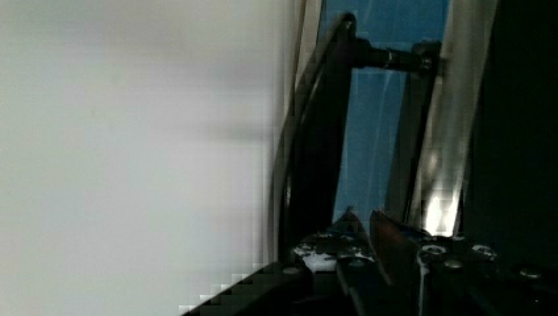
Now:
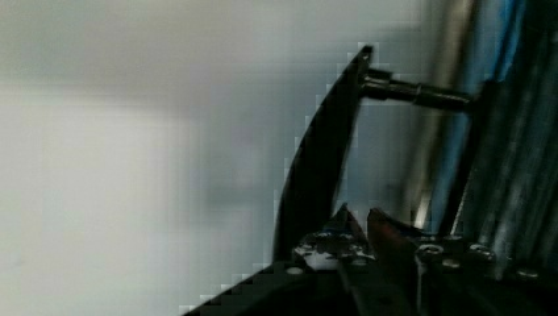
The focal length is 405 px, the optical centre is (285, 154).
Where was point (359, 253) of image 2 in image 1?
on the gripper
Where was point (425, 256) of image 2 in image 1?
on the gripper
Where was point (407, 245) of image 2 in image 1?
on the gripper
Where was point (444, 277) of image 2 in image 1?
on the gripper
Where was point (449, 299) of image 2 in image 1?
on the gripper
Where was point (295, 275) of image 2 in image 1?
on the gripper
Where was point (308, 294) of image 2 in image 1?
on the gripper
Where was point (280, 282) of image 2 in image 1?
on the gripper
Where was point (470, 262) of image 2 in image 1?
on the gripper
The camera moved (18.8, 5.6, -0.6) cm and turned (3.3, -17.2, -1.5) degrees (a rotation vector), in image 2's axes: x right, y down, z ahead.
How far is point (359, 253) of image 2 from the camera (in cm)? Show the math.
Match in image 1: it moves with the camera, so can't triangulate
Depth by eye ≈ 12.1 cm
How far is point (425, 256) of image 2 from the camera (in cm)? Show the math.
Match in image 1: it moves with the camera, so can't triangulate
Depth by eye ≈ 12.8 cm
